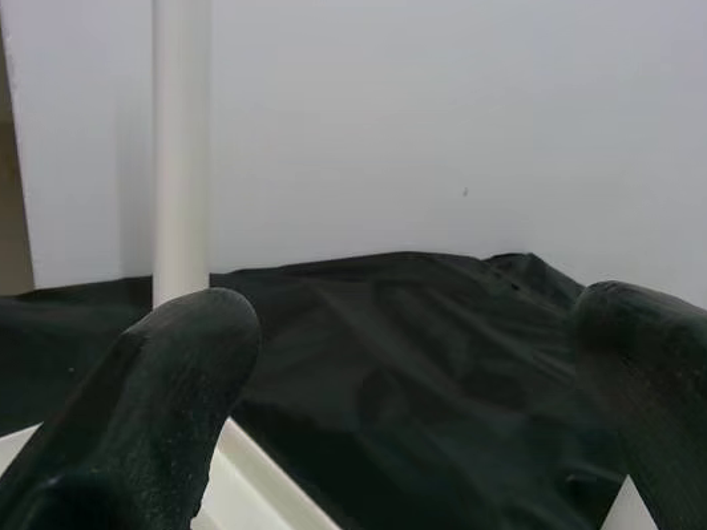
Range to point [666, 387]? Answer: roughly 2.8 inches
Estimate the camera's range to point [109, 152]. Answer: roughly 16.8 inches
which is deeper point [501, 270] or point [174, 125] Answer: point [501, 270]
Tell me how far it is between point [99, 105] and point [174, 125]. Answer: roughly 7.7 inches
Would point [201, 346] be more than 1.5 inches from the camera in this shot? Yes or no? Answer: yes
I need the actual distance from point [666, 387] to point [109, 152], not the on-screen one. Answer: roughly 17.2 inches
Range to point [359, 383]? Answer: roughly 18.2 inches
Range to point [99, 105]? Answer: roughly 16.1 inches
